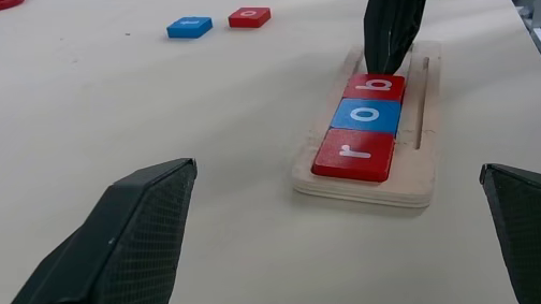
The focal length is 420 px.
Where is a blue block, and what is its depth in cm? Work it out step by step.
Location: (355, 114)
Edge pixels: (336, 111), (398, 118)
Apparent size = √((398 − 336)² + (118 − 111)²) = 62 px
Actual size ≈ 3.0 cm
Distance from the camera = focal length × actual size ÷ apparent size = 420 × 3.0 ÷ 62 = 20.3 cm
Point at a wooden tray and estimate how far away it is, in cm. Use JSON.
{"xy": [408, 189], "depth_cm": 16.0}
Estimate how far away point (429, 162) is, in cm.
17.2
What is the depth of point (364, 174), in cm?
16.6
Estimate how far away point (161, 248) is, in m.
0.08
